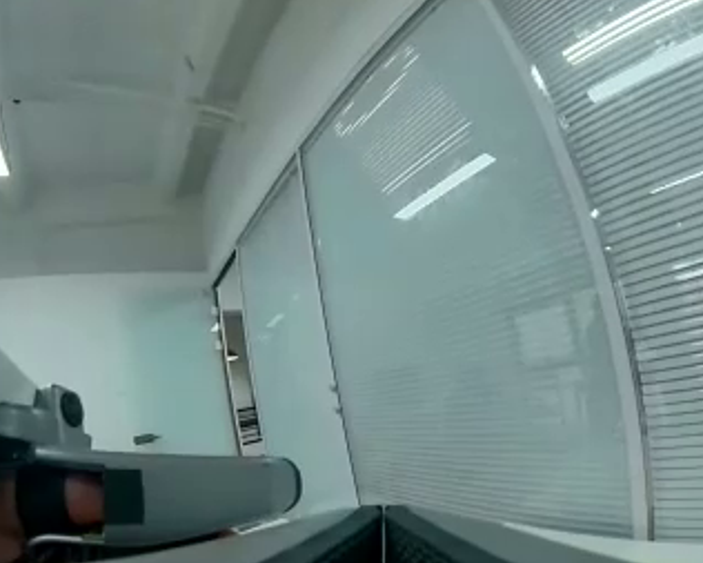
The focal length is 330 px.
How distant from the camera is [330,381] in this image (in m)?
1.38

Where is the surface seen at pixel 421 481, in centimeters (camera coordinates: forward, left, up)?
(94.0, -21.6, -63.8)

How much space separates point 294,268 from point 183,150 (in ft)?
6.26

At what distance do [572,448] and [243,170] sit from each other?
8.155 ft

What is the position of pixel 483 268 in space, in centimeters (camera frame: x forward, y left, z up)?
(81.3, -33.2, 3.9)

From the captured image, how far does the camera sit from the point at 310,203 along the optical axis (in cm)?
156.5

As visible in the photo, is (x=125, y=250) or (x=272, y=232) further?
(x=125, y=250)

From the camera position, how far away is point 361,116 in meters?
1.27

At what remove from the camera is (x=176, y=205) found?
10.931ft

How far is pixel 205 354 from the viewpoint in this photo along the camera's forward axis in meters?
2.93

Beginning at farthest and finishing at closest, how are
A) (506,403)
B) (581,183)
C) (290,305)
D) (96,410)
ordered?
(96,410) > (290,305) > (506,403) > (581,183)

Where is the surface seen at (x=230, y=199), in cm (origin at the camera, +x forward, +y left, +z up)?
(263.6, 95.8, 66.0)

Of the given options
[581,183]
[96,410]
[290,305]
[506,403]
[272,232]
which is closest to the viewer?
[581,183]

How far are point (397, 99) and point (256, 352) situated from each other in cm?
167.3

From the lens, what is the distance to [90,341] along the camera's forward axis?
2.46 meters

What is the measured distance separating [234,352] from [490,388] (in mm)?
2629

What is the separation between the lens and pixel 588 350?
0.58 meters

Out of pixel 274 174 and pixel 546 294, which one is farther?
pixel 274 174

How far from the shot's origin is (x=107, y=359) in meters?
2.49

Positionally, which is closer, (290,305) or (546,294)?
(546,294)

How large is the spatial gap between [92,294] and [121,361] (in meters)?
0.64

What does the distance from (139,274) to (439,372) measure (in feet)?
9.75

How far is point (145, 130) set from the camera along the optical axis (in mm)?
2600
